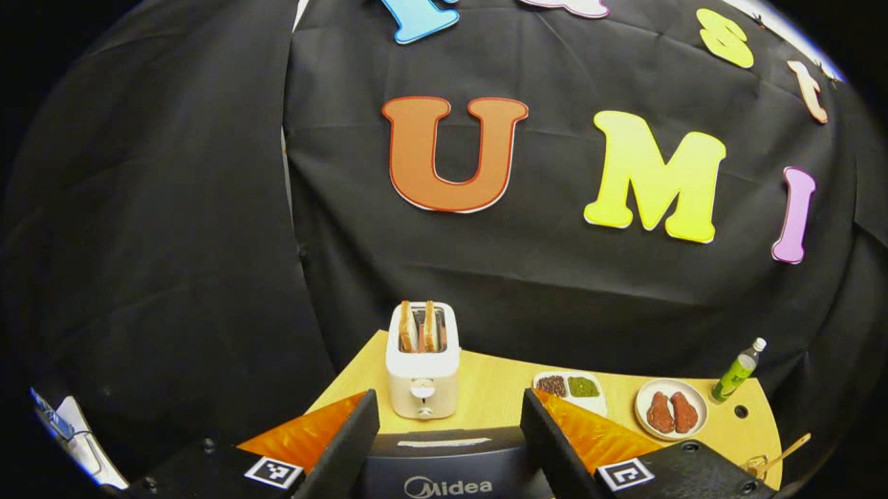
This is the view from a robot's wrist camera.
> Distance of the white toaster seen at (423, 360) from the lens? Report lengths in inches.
About 16.6 inches from the camera.
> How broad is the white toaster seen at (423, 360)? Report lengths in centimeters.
It measures about 11.1 centimeters.
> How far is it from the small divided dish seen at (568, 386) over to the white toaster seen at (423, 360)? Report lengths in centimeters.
The distance is about 32.8 centimeters.
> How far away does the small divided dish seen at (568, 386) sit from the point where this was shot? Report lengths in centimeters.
About 55.6 centimeters from the camera.
